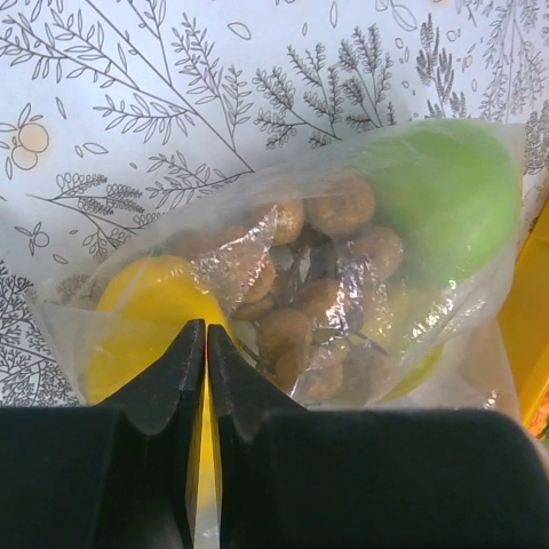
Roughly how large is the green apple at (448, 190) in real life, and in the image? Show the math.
Actual size ≈ 6.9 cm
Edge pixels: (417, 122), (483, 265)
Size in pixels = √((483 - 417)² + (265 - 122)²) = 157 px
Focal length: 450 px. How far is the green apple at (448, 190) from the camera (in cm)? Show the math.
Distance from the camera = focal length × actual size / size in pixels = 450 × 6.9 / 157 = 19.8 cm
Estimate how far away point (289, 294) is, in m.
0.179
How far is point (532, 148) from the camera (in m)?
0.323
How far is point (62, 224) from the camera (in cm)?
17.0
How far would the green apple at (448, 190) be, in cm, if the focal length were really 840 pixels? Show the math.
Distance from the camera = focal length × actual size / size in pixels = 840 × 6.9 / 157 = 36.9 cm
